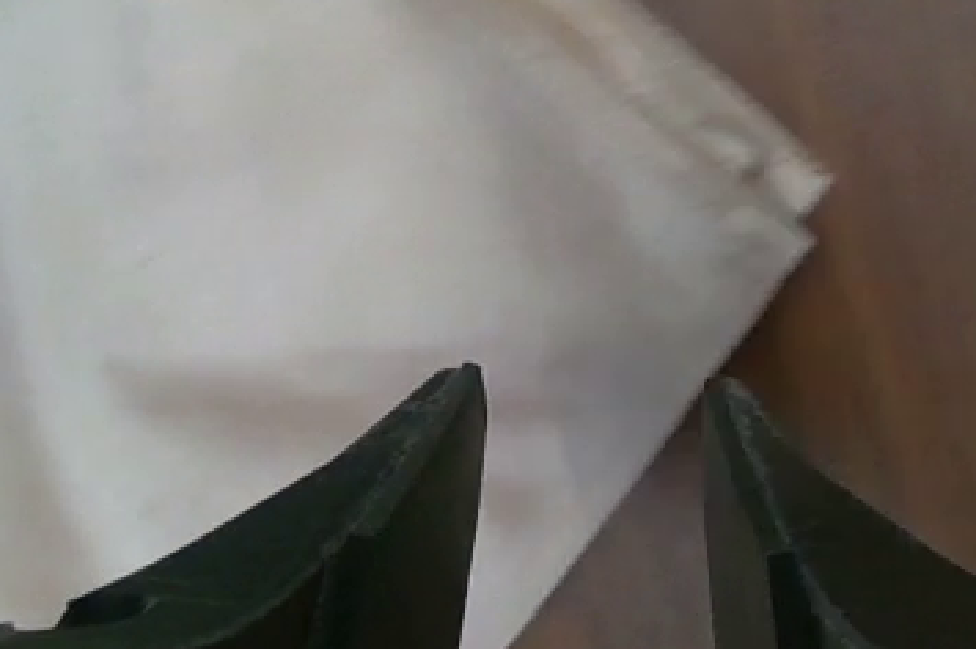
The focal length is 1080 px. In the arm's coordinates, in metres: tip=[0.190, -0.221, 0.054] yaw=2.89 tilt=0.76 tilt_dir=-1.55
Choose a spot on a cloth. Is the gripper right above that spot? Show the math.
Cloth: pixel (188, 122)
Spot straight below the gripper: (649, 348)
Error right in the picture ≈ -0.084 m
Error up in the picture ≈ 0.037 m
Picture right, in the arm's axes = (cos(yaw), sin(yaw)) = (cos(2.89), sin(2.89)) = (-0.969, 0.249)
Picture up, in the arm's axes = (-sin(yaw), cos(yaw)) = (-0.249, -0.969)
Move = error right × picture right + error up × picture up = -0.084 × (-0.969, 0.249) + 0.037 × (-0.249, -0.969) = (0.072, -0.057) m
Target = tip + move = (0.190, -0.221) + (0.072, -0.057) = (0.262, -0.278) m
Length of the move = √(0.072² + (-0.057)²) = 0.092 m
Lined up (within 0.02 m)? 0.092 ≥ 0.02, so no
